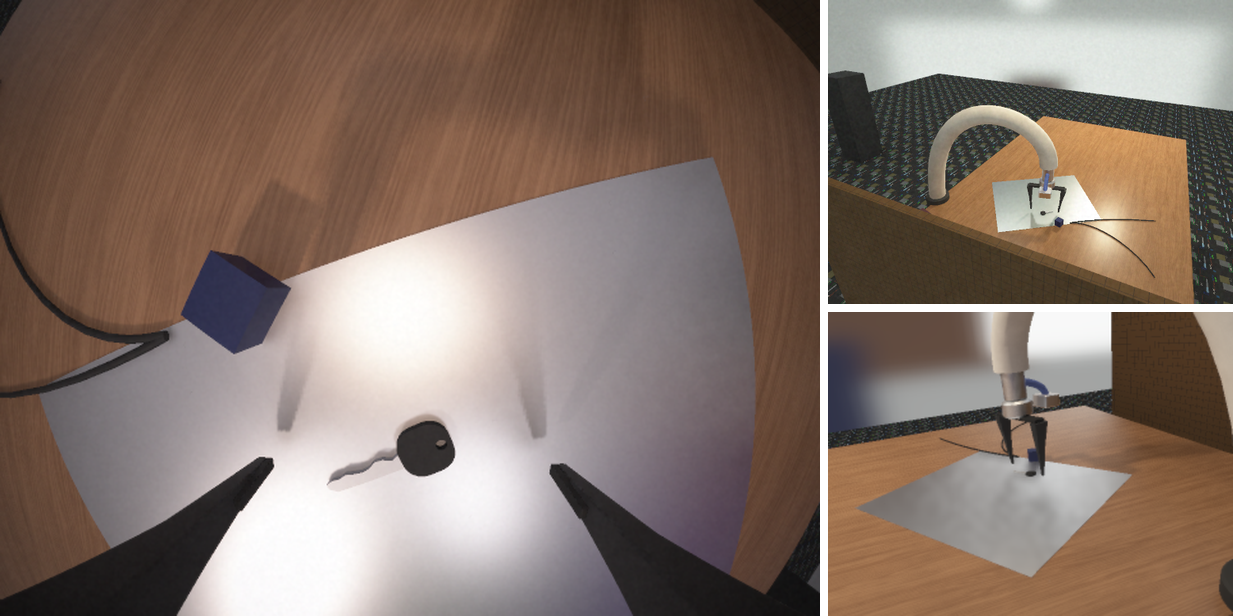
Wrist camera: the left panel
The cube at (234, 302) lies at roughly 97 millimeters from the camera.
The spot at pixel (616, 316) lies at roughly 123 millimeters from the camera.
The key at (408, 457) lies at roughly 120 millimeters from the camera.
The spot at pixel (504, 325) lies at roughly 122 millimeters from the camera.
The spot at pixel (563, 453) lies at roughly 125 millimeters from the camera.
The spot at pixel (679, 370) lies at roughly 124 millimeters from the camera.
